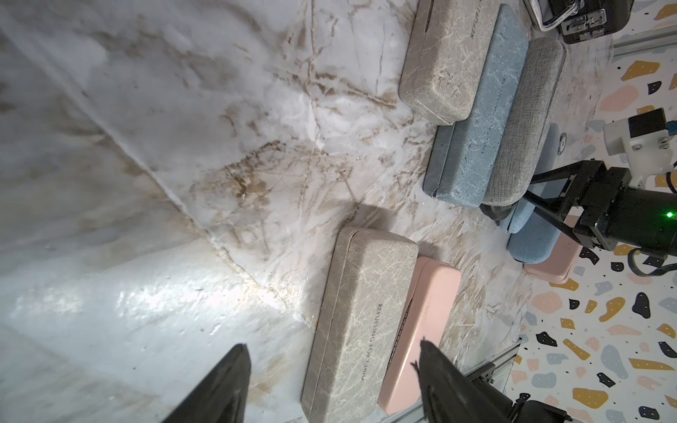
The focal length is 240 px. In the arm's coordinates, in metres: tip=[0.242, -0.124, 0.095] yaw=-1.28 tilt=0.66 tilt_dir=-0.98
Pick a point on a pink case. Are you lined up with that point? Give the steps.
Pink case: at (435, 279)
Where the gripper would land if lowered vertically: (260, 271)
Error right in the picture ≈ 0.163 m
Error up in the picture ≈ -0.047 m
Picture right, in the arm's axes = (cos(yaw), sin(yaw)) = (cos(-1.28), sin(-1.28)) = (0.287, -0.958)
Picture up, in the arm's axes = (-sin(yaw), cos(yaw)) = (0.958, 0.287)
Move = error right × picture right + error up × picture up = 0.163 × (0.287, -0.958) + (-0.047) × (0.958, 0.287) = (0.002, -0.170) m
Target = tip + move = (0.242, -0.124) + (0.002, -0.170) = (0.244, -0.294) m
Distance to move = √(0.002² + (-0.170)²) = 0.170 m
Lined up (within 0.02 m)? 0.170 ≥ 0.02, so no
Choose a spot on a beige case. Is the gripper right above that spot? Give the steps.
Beige case: at (374, 256)
Where the gripper would land if lowered vertically: (260, 271)
Error right in the picture ≈ 0.072 m
Error up in the picture ≈ 0.003 m
Picture right, in the arm's axes = (cos(yaw), sin(yaw)) = (cos(-1.28), sin(-1.28)) = (0.287, -0.958)
Picture up, in the arm's axes = (-sin(yaw), cos(yaw)) = (0.958, 0.287)
Move = error right × picture right + error up × picture up = 0.072 × (0.287, -0.958) + 0.003 × (0.958, 0.287) = (0.024, -0.068) m
Target = tip + move = (0.242, -0.124) + (0.024, -0.068) = (0.266, -0.192) m
Distance to move = √(0.024² + (-0.068)²) = 0.072 m
Lined up (within 0.02 m)? 0.072 ≥ 0.02, so no
